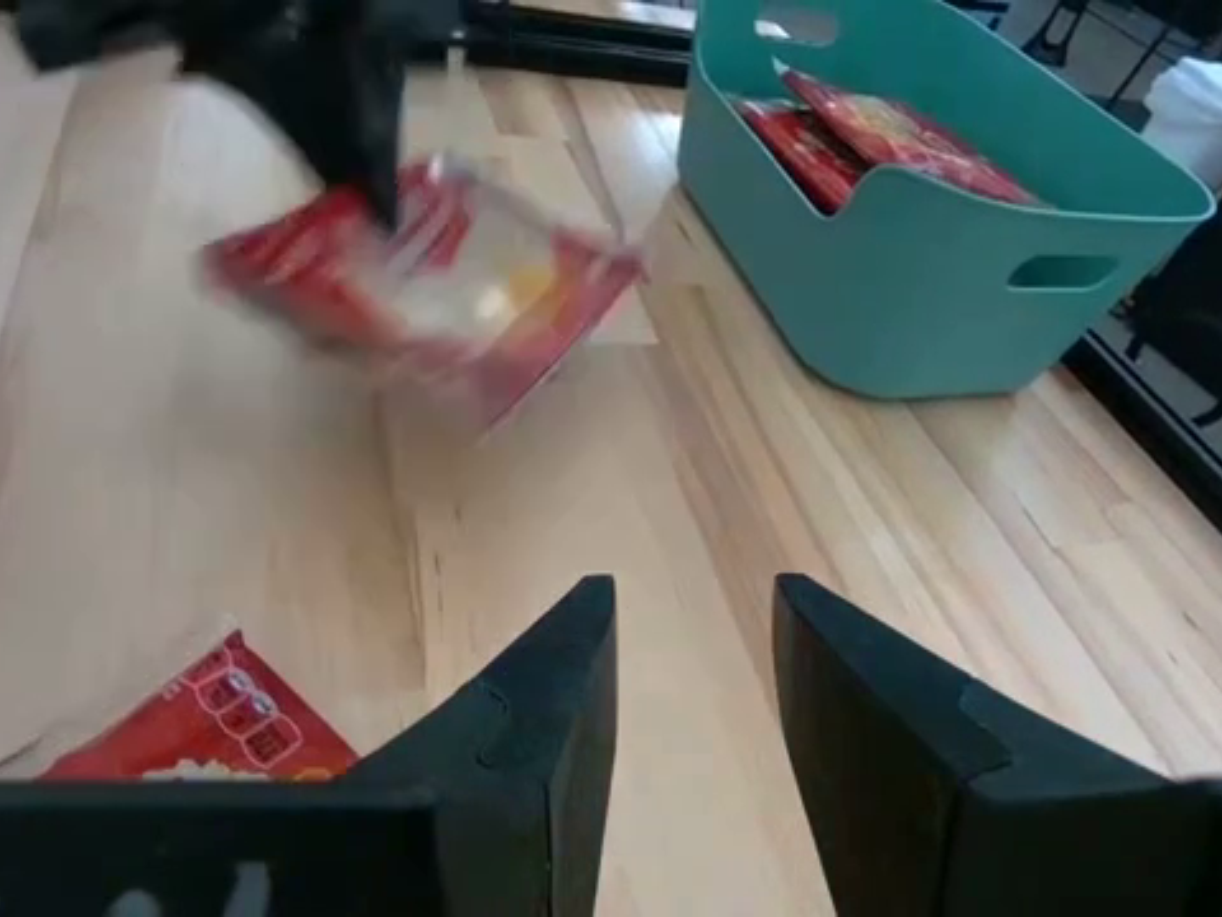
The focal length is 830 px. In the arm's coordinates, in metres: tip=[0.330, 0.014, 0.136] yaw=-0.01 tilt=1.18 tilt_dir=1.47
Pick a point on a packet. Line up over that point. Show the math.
Packet: at (459, 296)
Spot straight below the gripper: below the picture
Error right in the picture ≈ -0.053 m
Error up in the picture ≈ 0.186 m
Picture right, in the arm's axes = (cos(yaw), sin(yaw)) = (cos(-0.01), sin(-0.01)) = (1.000, -0.010)
Picture up, in the arm's axes = (-sin(yaw), cos(yaw)) = (0.010, 1.000)
Move = error right × picture right + error up × picture up = -0.053 × (1.000, -0.010) + 0.186 × (0.010, 1.000) = (-0.051, 0.187) m
Goal = tip + move = (0.330, 0.014) + (-0.051, 0.187) = (0.279, 0.201) m
Distance to move = √((-0.051)² + 0.187²) = 0.194 m
Lined up before moving (within 0.02 m)? 0.194 ≥ 0.02, so no
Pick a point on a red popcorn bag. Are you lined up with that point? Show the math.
Red popcorn bag: at (877, 126)
Spot straight below the gripper: below the picture
Error right in the picture ≈ 0.135 m
Error up in the picture ≈ 0.369 m
Picture right, in the arm's axes = (cos(yaw), sin(yaw)) = (cos(-0.01), sin(-0.01)) = (1.000, -0.010)
Picture up, in the arm's axes = (-sin(yaw), cos(yaw)) = (0.010, 1.000)
Move = error right × picture right + error up × picture up = 0.135 × (1.000, -0.010) + 0.369 × (0.010, 1.000) = (0.139, 0.368) m
Goal = tip + move = (0.330, 0.014) + (0.139, 0.368) = (0.469, 0.382) m
Distance to move = √(0.139² + 0.368²) = 0.393 m
Lined up (within 0.02 m)? 0.393 ≥ 0.02, so no
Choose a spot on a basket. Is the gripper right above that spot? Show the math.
Basket: at (933, 291)
Spot straight below the gripper: below the picture
Error right in the picture ≈ 0.140 m
Error up in the picture ≈ 0.241 m
Picture right, in the arm's axes = (cos(yaw), sin(yaw)) = (cos(-0.01), sin(-0.01)) = (1.000, -0.010)
Picture up, in the arm's axes = (-sin(yaw), cos(yaw)) = (0.010, 1.000)
Move = error right × picture right + error up × picture up = 0.140 × (1.000, -0.010) + 0.241 × (0.010, 1.000) = (0.142, 0.240) m
Goal = tip + move = (0.330, 0.014) + (0.142, 0.240) = (0.472, 0.254) m
Distance to move = √(0.142² + 0.240²) = 0.279 m
Lined up (within 0.02 m)? 0.279 ≥ 0.02, so no
